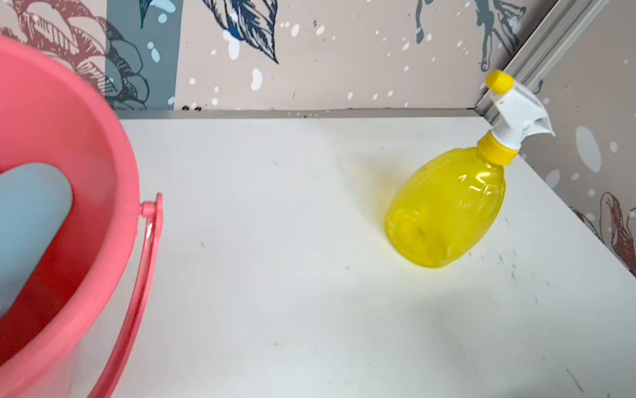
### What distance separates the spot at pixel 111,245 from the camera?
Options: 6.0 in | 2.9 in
6.0 in

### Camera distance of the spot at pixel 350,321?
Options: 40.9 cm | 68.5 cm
40.9 cm

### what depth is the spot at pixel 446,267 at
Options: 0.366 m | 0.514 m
0.514 m

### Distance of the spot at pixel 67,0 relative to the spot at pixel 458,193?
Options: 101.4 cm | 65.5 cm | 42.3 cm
42.3 cm

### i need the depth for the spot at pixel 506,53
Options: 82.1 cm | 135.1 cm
82.1 cm

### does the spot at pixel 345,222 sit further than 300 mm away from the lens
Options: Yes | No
Yes

